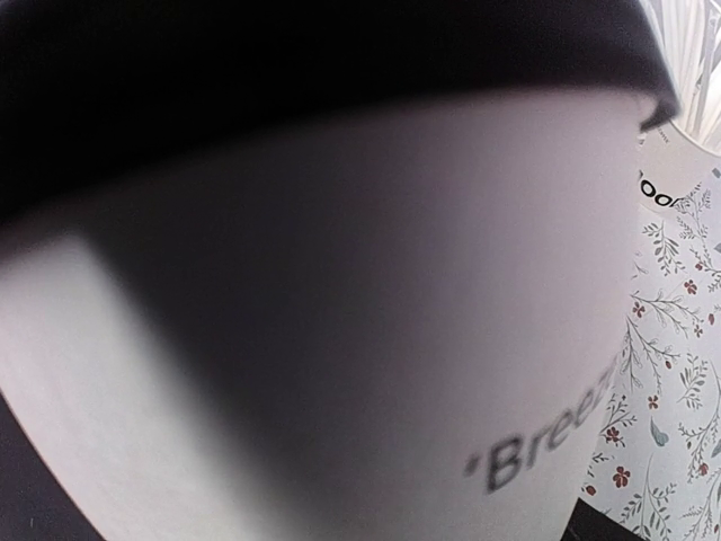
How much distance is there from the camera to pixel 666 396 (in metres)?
0.24

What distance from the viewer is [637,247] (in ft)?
1.01

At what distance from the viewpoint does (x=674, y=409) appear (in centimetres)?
23.5

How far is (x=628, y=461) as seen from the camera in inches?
8.85

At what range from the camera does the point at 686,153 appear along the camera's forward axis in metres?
0.24

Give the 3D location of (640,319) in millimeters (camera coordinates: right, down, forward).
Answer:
(245, 45, 276)

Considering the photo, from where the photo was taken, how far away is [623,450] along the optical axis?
0.23m

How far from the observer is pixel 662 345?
0.859ft

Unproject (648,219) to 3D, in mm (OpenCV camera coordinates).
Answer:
(297, -51, 320)

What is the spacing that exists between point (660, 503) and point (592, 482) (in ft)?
0.24

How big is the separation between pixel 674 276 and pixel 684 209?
99mm

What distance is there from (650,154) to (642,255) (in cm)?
9.9

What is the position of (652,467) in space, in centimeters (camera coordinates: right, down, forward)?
(23.3, 16.0, 21.8)

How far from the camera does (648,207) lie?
325mm

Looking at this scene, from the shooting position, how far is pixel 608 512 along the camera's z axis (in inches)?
8.24
